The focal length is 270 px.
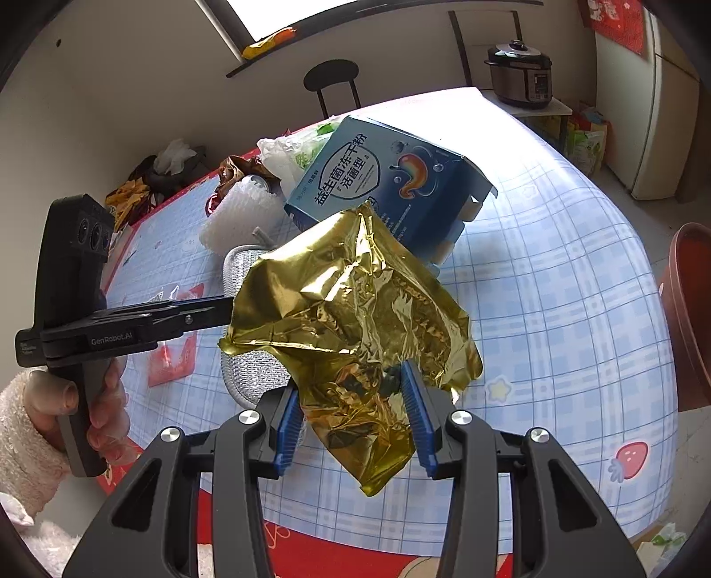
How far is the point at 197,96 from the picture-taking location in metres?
0.904

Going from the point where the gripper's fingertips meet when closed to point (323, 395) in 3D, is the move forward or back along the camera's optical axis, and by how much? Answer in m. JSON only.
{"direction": "back", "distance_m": 0.026}

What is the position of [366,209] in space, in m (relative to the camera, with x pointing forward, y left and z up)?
(0.132, -0.006, 0.043)

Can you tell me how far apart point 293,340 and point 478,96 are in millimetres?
510

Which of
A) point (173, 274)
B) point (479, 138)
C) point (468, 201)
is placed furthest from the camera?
point (173, 274)

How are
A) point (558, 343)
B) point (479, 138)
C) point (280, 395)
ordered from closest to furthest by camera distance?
point (280, 395) < point (558, 343) < point (479, 138)

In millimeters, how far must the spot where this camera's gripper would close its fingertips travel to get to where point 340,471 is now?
106

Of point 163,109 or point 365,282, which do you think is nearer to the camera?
point 365,282

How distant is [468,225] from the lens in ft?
0.775

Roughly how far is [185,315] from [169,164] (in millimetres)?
1299

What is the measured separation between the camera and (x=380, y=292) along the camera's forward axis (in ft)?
0.384

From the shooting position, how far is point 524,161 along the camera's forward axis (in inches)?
9.04

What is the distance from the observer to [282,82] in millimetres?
947

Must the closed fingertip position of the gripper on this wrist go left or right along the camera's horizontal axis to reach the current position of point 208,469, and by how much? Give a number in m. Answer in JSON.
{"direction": "left", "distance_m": 0.045}

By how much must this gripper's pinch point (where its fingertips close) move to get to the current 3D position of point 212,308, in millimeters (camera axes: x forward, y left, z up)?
(34, 95, 28)

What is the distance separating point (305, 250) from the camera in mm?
108

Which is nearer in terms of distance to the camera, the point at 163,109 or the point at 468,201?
the point at 468,201

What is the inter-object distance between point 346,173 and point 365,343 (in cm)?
18.2

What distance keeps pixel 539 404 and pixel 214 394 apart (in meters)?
0.298

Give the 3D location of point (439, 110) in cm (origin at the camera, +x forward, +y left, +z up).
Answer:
(36.0, -14.2, 30.6)

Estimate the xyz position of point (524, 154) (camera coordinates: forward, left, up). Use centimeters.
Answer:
(23.3, -19.3, 16.0)

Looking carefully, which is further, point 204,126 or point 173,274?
point 204,126

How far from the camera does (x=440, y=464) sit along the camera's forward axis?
0.061 metres

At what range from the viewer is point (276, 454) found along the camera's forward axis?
67mm

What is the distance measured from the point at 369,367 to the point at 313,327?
2.8 cm

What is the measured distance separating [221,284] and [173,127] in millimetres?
1364

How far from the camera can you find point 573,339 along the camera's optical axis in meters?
0.145
